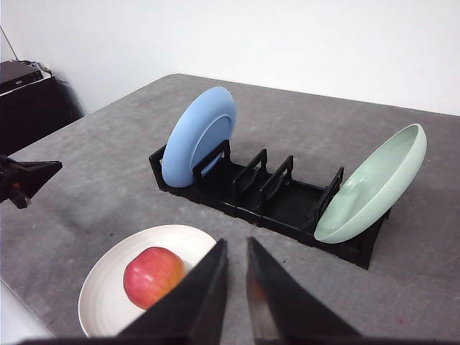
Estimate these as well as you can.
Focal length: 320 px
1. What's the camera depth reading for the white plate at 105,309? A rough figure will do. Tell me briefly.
About 432 mm.
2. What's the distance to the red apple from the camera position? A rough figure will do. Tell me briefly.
It's roughly 404 mm from the lens.
